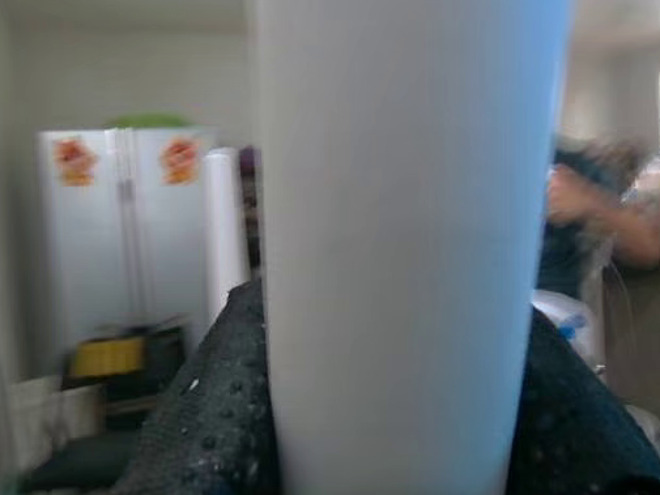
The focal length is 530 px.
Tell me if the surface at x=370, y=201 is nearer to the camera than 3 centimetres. no
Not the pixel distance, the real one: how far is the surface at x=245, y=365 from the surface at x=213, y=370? 0.4 centimetres
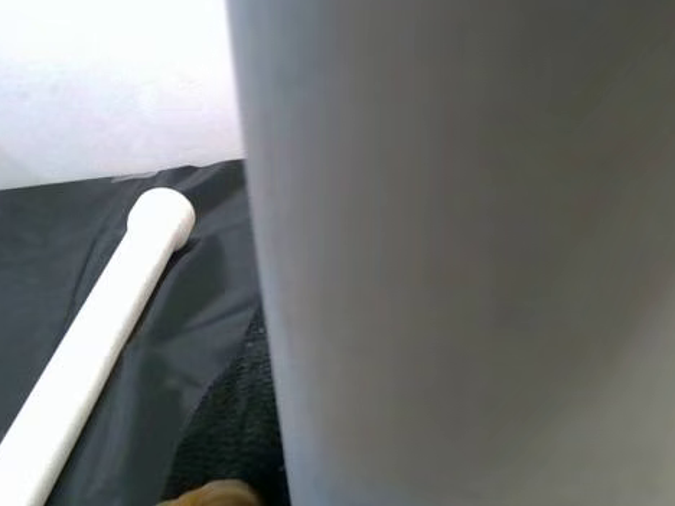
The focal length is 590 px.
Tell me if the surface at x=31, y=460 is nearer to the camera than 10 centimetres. no
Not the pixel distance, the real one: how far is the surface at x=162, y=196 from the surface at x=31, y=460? 22.5 centimetres
